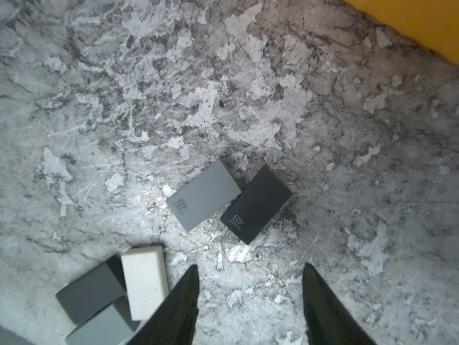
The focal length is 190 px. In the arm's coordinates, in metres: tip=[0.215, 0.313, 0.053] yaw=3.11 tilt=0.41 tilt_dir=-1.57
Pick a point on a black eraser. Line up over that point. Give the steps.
Black eraser: pixel (256, 205)
Spot straight below the gripper: (253, 241)
Gap right in the image ≈ 0.001 m
Gap up in the image ≈ 0.026 m
Image right, in the arm's axes = (cos(yaw), sin(yaw)) = (cos(3.11), sin(3.11)) = (-1.000, 0.032)
Image up, in the arm's axes = (-sin(yaw), cos(yaw)) = (-0.032, -1.000)
Move = gap right × image right + gap up × image up = 0.001 × (-1.000, 0.032) + 0.026 × (-0.032, -1.000) = (-0.002, -0.026) m
Goal = tip + move = (0.215, 0.313) + (-0.002, -0.026) = (0.213, 0.287) m
Distance to move = √((-0.002)² + (-0.026)²) = 0.026 m
Lined up before the move (within 0.02 m)? 0.026 ≥ 0.02, so no
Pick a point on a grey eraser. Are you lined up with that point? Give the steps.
Grey eraser: pixel (203, 195)
Spot straight below the gripper: (253, 241)
Gap right in the image ≈ -0.034 m
Gap up in the image ≈ 0.032 m
Image right, in the arm's axes = (cos(yaw), sin(yaw)) = (cos(3.11), sin(3.11)) = (-1.000, 0.032)
Image up, in the arm's axes = (-sin(yaw), cos(yaw)) = (-0.032, -1.000)
Move = gap right × image right + gap up × image up = -0.034 × (-1.000, 0.032) + 0.032 × (-0.032, -1.000) = (0.033, -0.033) m
Goal = tip + move = (0.215, 0.313) + (0.033, -0.033) = (0.248, 0.280) m
Distance to move = √(0.033² + (-0.033)²) = 0.047 m
Lined up (within 0.02 m)? 0.047 ≥ 0.02, so no
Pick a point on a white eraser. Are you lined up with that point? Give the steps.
White eraser: pixel (145, 280)
Spot straight below the gripper: (253, 241)
Gap right in the image ≈ -0.074 m
Gap up in the image ≈ -0.024 m
Image right, in the arm's axes = (cos(yaw), sin(yaw)) = (cos(3.11), sin(3.11)) = (-1.000, 0.032)
Image up, in the arm's axes = (-sin(yaw), cos(yaw)) = (-0.032, -1.000)
Move = gap right × image right + gap up × image up = -0.074 × (-1.000, 0.032) + (-0.024) × (-0.032, -1.000) = (0.075, 0.022) m
Goal = tip + move = (0.215, 0.313) + (0.075, 0.022) = (0.290, 0.335) m
Distance to move = √(0.075² + 0.022²) = 0.078 m
Lined up (within 0.02 m)? 0.078 ≥ 0.02, so no
